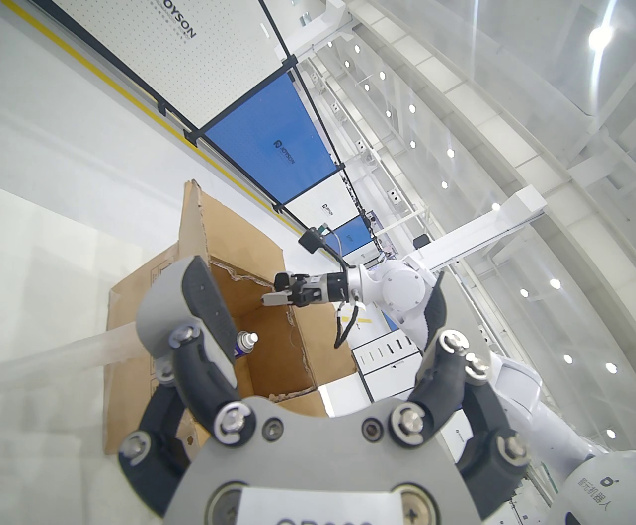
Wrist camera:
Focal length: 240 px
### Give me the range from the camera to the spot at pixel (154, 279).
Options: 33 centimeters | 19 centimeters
33 centimeters

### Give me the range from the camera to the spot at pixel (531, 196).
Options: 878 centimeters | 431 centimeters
431 centimeters

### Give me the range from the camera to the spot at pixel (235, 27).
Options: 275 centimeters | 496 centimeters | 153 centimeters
153 centimeters

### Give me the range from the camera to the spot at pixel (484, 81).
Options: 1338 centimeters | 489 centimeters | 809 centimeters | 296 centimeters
489 centimeters

